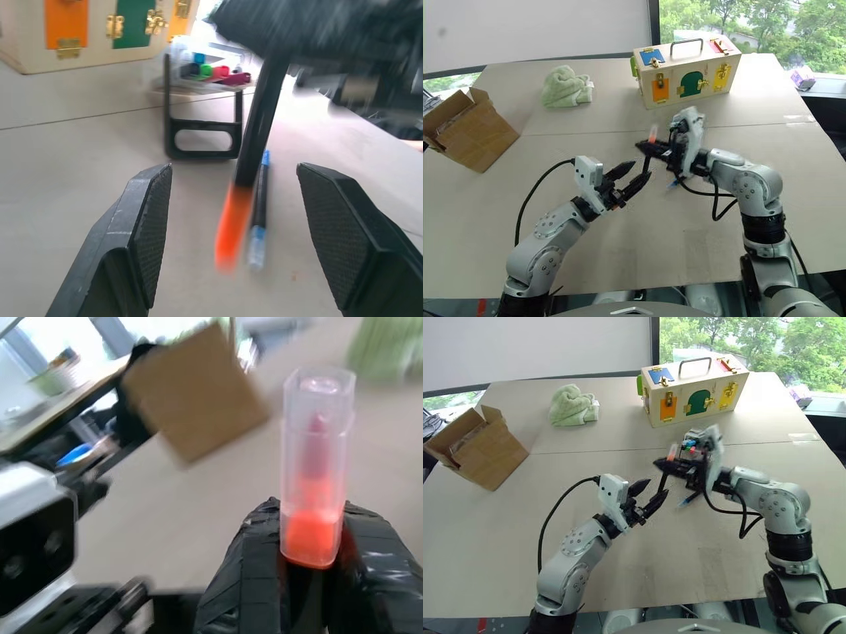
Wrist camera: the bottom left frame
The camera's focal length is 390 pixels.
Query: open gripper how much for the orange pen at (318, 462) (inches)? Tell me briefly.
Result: The orange pen at (318, 462) measures 0.4 inches across.
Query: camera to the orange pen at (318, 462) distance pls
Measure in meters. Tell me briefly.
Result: The orange pen at (318, 462) lies at roughly 0.063 meters from the camera.
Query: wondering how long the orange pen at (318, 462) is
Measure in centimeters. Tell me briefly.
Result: The overall length of the orange pen at (318, 462) works out to 3.4 centimeters.
